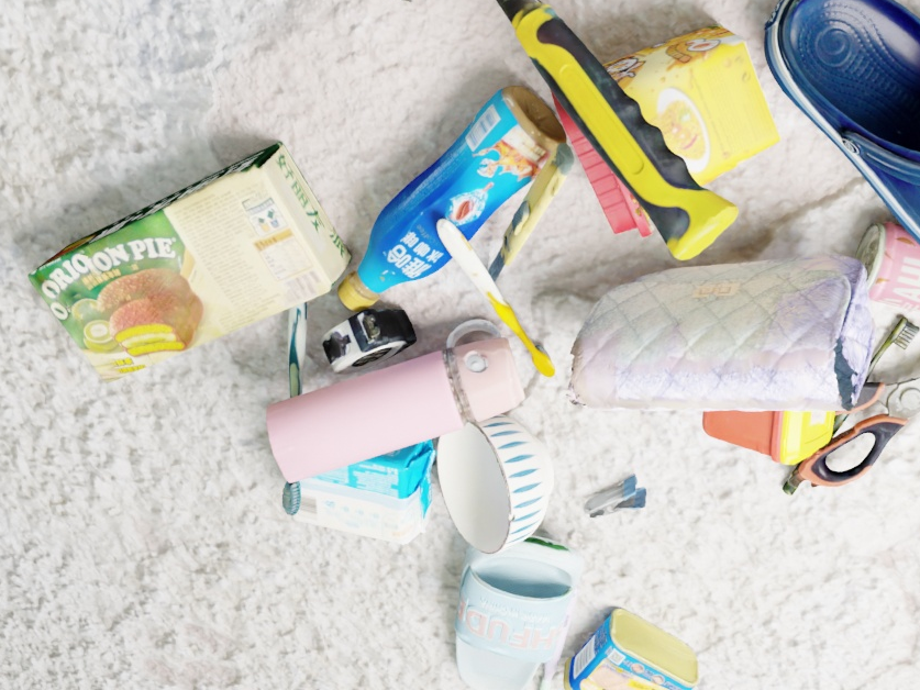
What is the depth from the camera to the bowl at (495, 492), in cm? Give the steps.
Edge pixels: (496, 416), (496, 552)
Physical size across the line of sight ≈ 11.4 cm
Size in the image = 552 − 416 = 136 px
Focal length ≈ 1010 px
Distance = focal length × physical size ÷ size in the image = 1010 × 11.4 ÷ 136 = 84.7 cm
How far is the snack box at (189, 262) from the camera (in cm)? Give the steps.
Edge pixels: (63, 327), (319, 203)
Physical size across the line of sight ≈ 23.1 cm
Size in the image = √((319 − 63)² + (327 − 203)²) = 284 px
Distance = focal length × physical size ÷ size in the image = 1010 × 23.1 ÷ 284 = 82.2 cm
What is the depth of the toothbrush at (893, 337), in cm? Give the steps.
Edge pixels: (912, 321), (782, 490)
Physical size across the line of sight ≈ 17.0 cm
Size in the image = √((912 − 782)² + (490 − 321)²) = 213 px
Distance = focal length × physical size ÷ size in the image = 1010 × 17.0 ÷ 213 = 80.6 cm
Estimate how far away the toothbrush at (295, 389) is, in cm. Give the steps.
Edge pixels: (297, 306), (291, 515)
Physical size across the line of sight ≈ 17.4 cm
Size in the image = √((297 − 291)² + (515 − 306)²) = 209 px
Distance = focal length × physical size ÷ size in the image = 1010 × 17.4 ÷ 209 = 84.1 cm
